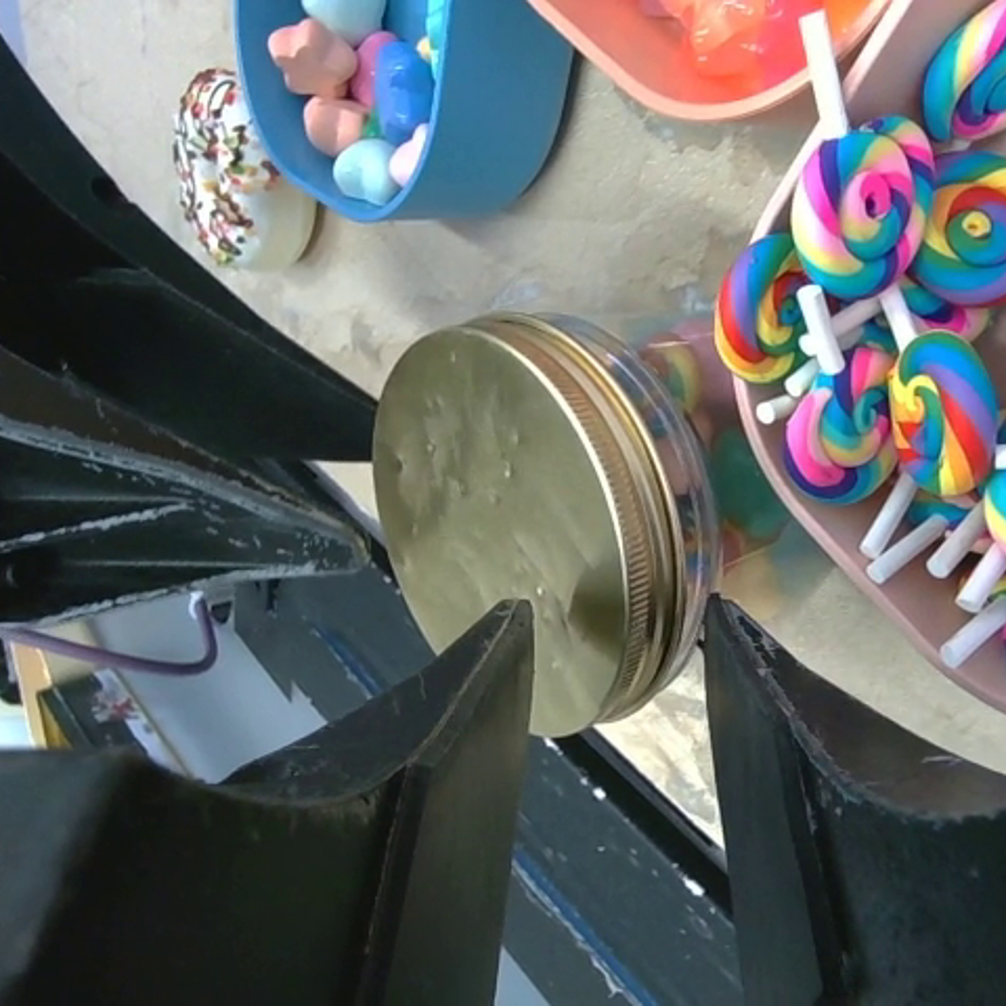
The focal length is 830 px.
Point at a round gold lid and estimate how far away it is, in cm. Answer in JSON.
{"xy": [514, 480], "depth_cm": 15.3}
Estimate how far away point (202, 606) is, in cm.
48.7
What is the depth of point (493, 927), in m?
0.110
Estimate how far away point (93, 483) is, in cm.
16.3
